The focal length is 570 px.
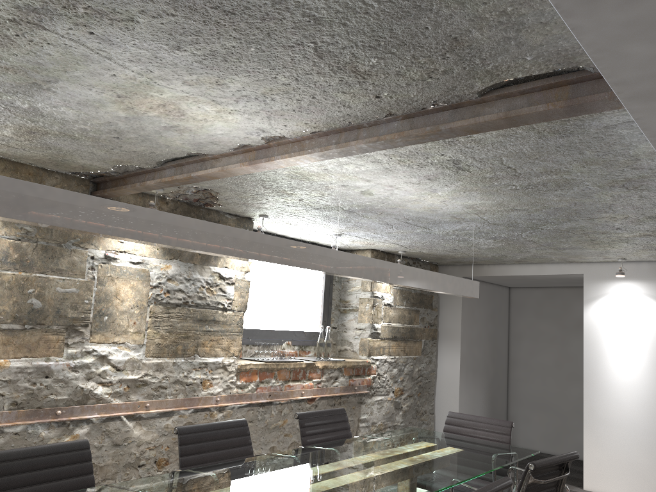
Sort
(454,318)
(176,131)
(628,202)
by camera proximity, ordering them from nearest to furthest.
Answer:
(176,131)
(628,202)
(454,318)

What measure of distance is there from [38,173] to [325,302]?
303 cm

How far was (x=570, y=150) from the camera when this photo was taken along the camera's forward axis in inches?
90.6

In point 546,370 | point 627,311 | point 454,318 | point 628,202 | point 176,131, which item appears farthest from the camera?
point 546,370

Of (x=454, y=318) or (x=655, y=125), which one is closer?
(x=655, y=125)

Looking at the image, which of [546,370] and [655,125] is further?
[546,370]

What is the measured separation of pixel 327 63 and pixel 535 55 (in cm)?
58

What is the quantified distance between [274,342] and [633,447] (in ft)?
11.1

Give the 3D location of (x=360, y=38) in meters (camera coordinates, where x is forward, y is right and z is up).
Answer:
(1.51, 0.09, 0.55)

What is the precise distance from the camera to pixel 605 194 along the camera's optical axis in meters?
2.96

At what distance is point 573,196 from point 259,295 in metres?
2.75

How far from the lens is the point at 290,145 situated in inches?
94.6

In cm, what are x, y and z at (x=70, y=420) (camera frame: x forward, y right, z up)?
(313, -142, -96)

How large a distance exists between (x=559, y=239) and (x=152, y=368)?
3.12 meters

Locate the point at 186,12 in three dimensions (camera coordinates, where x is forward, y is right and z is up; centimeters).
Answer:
(144, -36, 59)

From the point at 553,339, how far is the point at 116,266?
217 inches

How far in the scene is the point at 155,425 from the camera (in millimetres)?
3626

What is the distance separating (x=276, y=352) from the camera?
15.1 feet

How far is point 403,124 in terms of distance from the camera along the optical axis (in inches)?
80.6

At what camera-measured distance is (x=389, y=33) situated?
1473 mm

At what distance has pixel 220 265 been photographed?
13.4 feet

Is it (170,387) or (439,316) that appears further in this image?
(439,316)

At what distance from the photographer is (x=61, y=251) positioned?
320 cm
